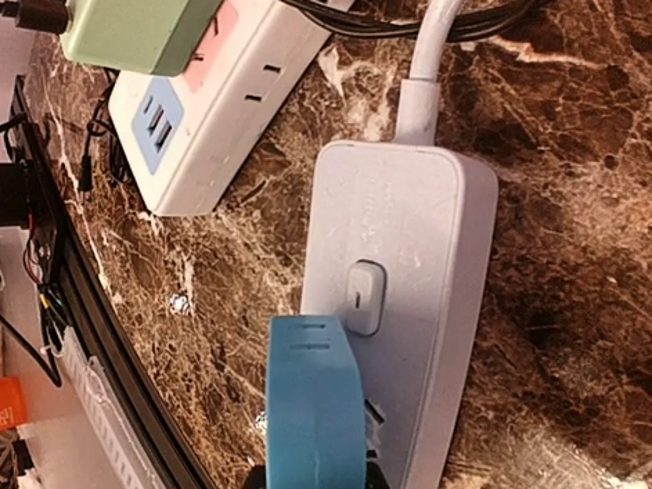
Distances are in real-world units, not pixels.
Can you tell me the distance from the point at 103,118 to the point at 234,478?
23.9 cm

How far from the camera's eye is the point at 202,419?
0.224 m

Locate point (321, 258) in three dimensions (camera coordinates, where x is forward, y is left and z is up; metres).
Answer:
(0.125, 0.001, -0.004)

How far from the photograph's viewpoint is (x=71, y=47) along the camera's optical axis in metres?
0.126

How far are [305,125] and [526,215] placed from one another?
0.276ft

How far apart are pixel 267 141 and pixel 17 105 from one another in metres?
0.503

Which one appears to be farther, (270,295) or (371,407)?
(270,295)

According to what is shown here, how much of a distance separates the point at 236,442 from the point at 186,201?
113 mm

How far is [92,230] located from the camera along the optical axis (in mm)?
307

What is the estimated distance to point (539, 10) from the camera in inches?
4.16

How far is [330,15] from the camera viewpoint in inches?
4.94

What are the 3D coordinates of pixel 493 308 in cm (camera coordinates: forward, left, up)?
(12.2, -4.5, -1.7)

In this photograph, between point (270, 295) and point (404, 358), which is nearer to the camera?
point (404, 358)

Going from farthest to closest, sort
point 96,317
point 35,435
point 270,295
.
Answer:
point 35,435 → point 96,317 → point 270,295

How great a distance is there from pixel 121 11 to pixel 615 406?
7.03 inches

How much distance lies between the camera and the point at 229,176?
0.610 ft

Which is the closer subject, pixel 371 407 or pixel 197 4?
pixel 371 407

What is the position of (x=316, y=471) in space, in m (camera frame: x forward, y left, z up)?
(0.070, 0.001, -0.036)

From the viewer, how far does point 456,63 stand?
0.406 ft

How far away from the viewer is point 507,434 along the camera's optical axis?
120 mm

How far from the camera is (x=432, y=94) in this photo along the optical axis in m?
0.111

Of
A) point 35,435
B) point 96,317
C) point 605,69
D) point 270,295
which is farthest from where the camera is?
point 35,435

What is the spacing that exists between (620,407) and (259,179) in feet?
0.479
